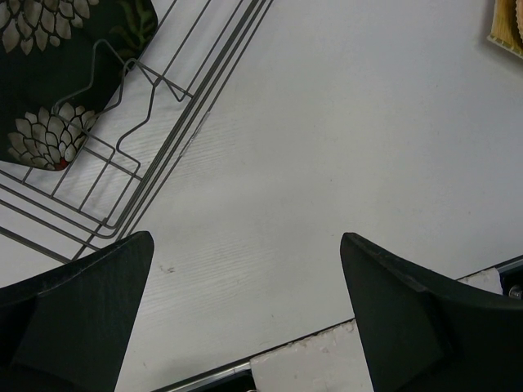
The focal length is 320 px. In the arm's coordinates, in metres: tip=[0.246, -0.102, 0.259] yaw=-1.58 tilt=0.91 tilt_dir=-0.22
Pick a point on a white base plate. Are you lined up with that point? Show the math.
White base plate: pixel (343, 363)
Going straight down, the gripper lands at: (202, 213)
Gap right in the image ~ 0.194 m
Gap up in the image ~ -0.210 m
Image right, in the arm's axes = (cos(yaw), sin(yaw)) = (cos(-1.58), sin(-1.58)) = (-0.009, -1.000)
Image up, in the arm's axes = (-sin(yaw), cos(yaw)) = (1.000, -0.009)
Move = gap right * image right + gap up * image up = 0.194 * (-0.009, -1.000) + (-0.210) * (1.000, -0.009) = (-0.212, -0.192) m
New position = tip + move = (0.246, -0.102) + (-0.212, -0.192) = (0.034, -0.294) m
Distance to move = sqrt((-0.212)**2 + (-0.192)**2) = 0.286 m
Lined up (within 0.02 m)? 0.286 >= 0.02, so no
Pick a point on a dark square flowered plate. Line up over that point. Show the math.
Dark square flowered plate: pixel (45, 73)
Going straight down, the gripper lands at: (202, 213)
Gap right in the image ~ -0.136 m
Gap up in the image ~ 0.119 m
Image right, in the arm's axes = (cos(yaw), sin(yaw)) = (cos(-1.58), sin(-1.58)) = (-0.009, -1.000)
Image up, in the arm's axes = (-sin(yaw), cos(yaw)) = (1.000, -0.009)
Move = gap right * image right + gap up * image up = -0.136 * (-0.009, -1.000) + 0.119 * (1.000, -0.009) = (0.120, 0.135) m
New position = tip + move = (0.246, -0.102) + (0.120, 0.135) = (0.366, 0.033) m
Distance to move = sqrt(0.120**2 + 0.135**2) = 0.181 m
Lined up already (within 0.02 m)? 0.181 >= 0.02, so no
